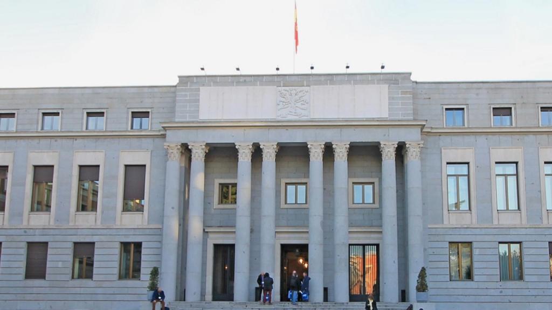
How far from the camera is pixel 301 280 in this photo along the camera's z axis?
40.2 meters

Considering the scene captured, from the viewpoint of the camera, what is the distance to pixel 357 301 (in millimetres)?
39719

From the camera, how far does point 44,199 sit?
1626 inches

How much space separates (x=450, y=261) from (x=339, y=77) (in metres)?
12.1

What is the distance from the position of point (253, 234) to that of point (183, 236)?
159 inches

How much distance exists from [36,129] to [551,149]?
99.0ft

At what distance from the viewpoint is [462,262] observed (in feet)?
127

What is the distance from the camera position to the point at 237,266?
37.5m

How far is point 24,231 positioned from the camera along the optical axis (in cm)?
4066

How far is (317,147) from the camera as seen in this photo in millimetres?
38469

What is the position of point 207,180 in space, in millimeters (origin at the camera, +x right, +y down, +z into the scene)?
(-4016, 1476, 40938)

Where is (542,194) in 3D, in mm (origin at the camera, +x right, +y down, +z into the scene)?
(14867, 2184, 38844)

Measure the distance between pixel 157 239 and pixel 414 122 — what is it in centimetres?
1592

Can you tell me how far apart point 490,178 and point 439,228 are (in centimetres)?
405

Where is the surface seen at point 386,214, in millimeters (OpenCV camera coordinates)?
(5963, 3222, 37594)

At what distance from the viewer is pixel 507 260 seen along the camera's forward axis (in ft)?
127

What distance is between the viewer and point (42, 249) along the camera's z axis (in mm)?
40719

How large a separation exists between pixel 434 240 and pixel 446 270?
5.76 feet
